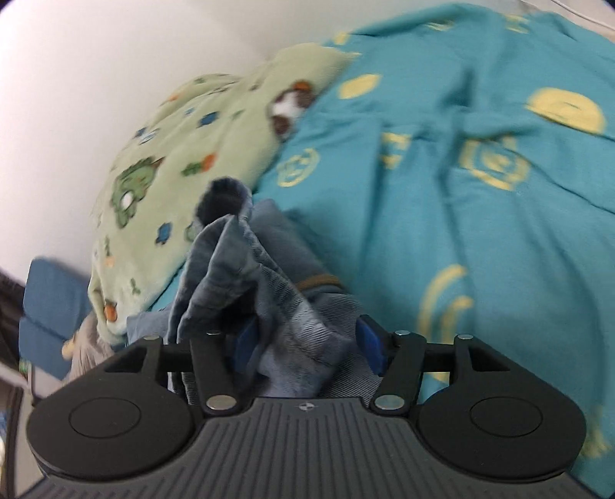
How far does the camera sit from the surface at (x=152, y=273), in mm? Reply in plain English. The distance from the camera to the surface at (x=152, y=273) is 540 mm.
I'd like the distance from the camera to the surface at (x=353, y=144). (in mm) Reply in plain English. The surface at (x=353, y=144) appears at a camera distance of 306 mm.
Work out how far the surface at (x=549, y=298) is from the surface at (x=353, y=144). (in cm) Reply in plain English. The estimated distance from the surface at (x=353, y=144) to the surface at (x=549, y=298) is 25.4 cm.
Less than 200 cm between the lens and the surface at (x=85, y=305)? Yes
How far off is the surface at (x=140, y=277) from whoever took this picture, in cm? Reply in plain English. Along the camera's viewing axis, the surface at (x=140, y=277) is 55.1 cm out.
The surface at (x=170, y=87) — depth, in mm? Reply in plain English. The range from the camera to the surface at (x=170, y=87) is 893 mm.
